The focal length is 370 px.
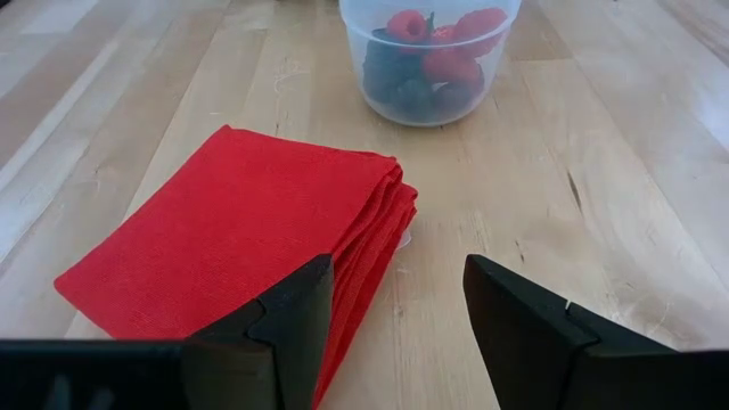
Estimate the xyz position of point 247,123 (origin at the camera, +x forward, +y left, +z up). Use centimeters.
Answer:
(23.9, 7.8, 5.6)

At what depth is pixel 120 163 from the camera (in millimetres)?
221

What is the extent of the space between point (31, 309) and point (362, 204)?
0.16 meters

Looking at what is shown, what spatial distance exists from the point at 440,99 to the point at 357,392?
0.15 m

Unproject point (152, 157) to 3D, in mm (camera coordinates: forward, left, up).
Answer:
(223, 132, 31)

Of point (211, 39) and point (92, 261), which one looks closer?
point (92, 261)

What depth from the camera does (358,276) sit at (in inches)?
5.34

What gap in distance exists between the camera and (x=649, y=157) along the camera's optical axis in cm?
20.4

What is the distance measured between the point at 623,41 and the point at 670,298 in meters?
0.22

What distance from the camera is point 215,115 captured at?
0.25m

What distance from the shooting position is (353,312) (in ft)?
0.47

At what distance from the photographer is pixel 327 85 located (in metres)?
0.26

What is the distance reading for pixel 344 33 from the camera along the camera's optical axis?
1.012 feet

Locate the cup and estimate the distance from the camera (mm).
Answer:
(431, 68), 185 mm

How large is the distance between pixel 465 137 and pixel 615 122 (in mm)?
94

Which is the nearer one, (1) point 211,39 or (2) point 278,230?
(2) point 278,230

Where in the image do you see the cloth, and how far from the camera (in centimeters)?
[238, 246], 14.3 centimeters

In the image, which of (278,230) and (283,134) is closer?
(278,230)

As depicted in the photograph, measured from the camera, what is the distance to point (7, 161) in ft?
0.74
